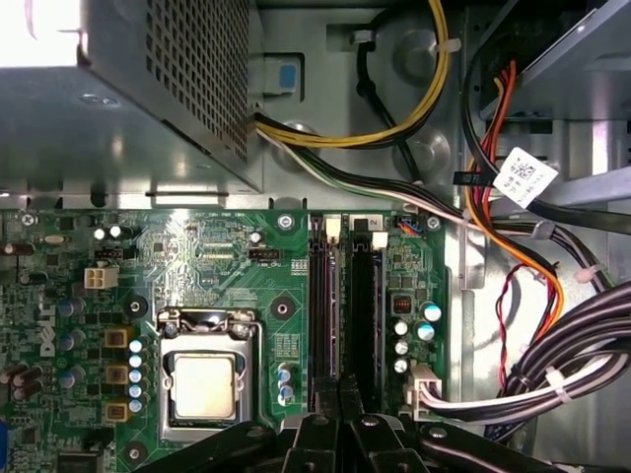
Between the motherboard at (227, 286) and the metal power supply at (148, 90), the lens is nearest to the metal power supply.
Comparing how far the spot at (51, 117) and the CPU socket at (203, 387) are from the camera, the farther is the CPU socket at (203, 387).
From the lens, the spot at (274, 240) is about 19.6 cm away.
The distance from the camera to the spot at (238, 400) is 19.1 cm.
From the viewpoint of this photo, the spot at (509, 55) is 14.4 cm away.
